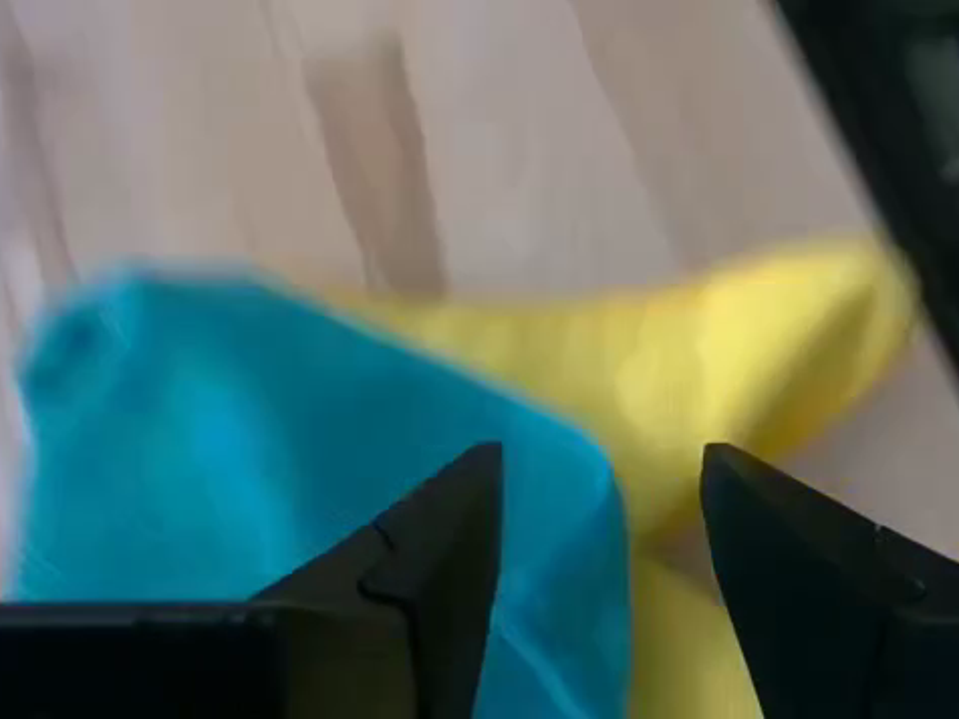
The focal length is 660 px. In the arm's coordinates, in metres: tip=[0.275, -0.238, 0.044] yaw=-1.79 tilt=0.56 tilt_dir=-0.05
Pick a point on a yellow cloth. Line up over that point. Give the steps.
Yellow cloth: at (712, 357)
Where the gripper would land: (616, 477)
Error right in the picture ~ 0.020 m
Error up in the picture ~ 0.025 m
Picture right, in the arm's axes = (cos(yaw), sin(yaw)) = (cos(-1.79), sin(-1.79)) = (-0.217, -0.976)
Picture up, in the arm's axes = (-sin(yaw), cos(yaw)) = (0.976, -0.217)
Move = error right * picture right + error up * picture up = 0.020 * (-0.217, -0.976) + 0.025 * (0.976, -0.217) = (0.020, -0.025) m
Target = tip + move = (0.275, -0.238) + (0.020, -0.025) = (0.295, -0.263) m
Distance to move = sqrt(0.020**2 + (-0.025)**2) = 0.032 m
Lined up before moving (within 0.02 m)? 0.032 >= 0.02, so no
